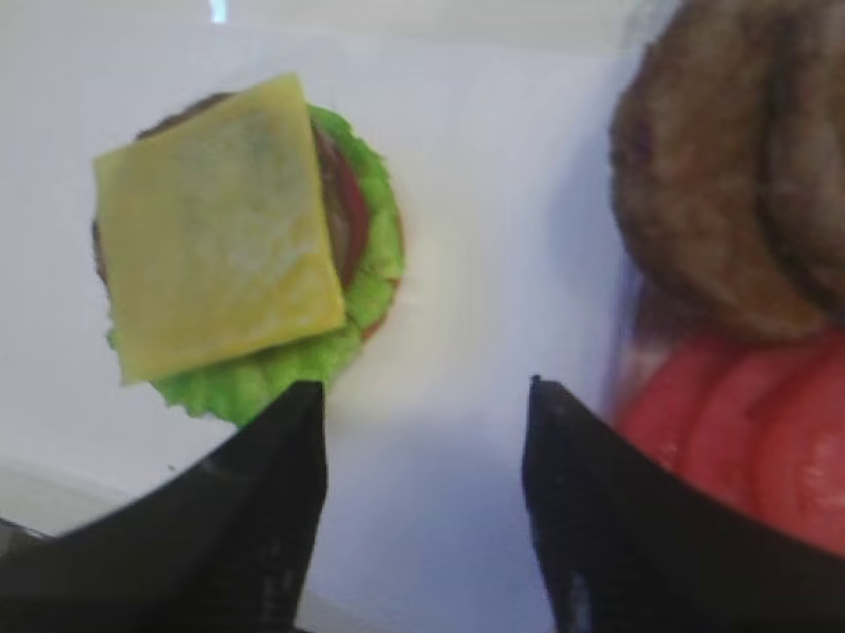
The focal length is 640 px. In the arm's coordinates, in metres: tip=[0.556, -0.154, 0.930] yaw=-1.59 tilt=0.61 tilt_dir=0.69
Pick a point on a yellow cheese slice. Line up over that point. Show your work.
Yellow cheese slice: at (213, 216)
Going straight down, the gripper lands at: (544, 392)
Error right in the image ≈ -0.093 m
Error up in the image ≈ 0.055 m
Image right, in the arm's axes = (cos(yaw), sin(yaw)) = (cos(-1.59), sin(-1.59)) = (-0.019, -1.000)
Image up, in the arm's axes = (-sin(yaw), cos(yaw)) = (1.000, -0.019)
Move = error right × image right + error up × image up = -0.093 × (-0.019, -1.000) + 0.055 × (1.000, -0.019) = (0.057, 0.092) m
Target = tip + move = (0.556, -0.154) + (0.057, 0.092) = (0.613, -0.062) m
Distance to move = √(0.057² + 0.092²) = 0.108 m
Lined up to begin with (within 0.02 m)? 0.108 ≥ 0.02, so no
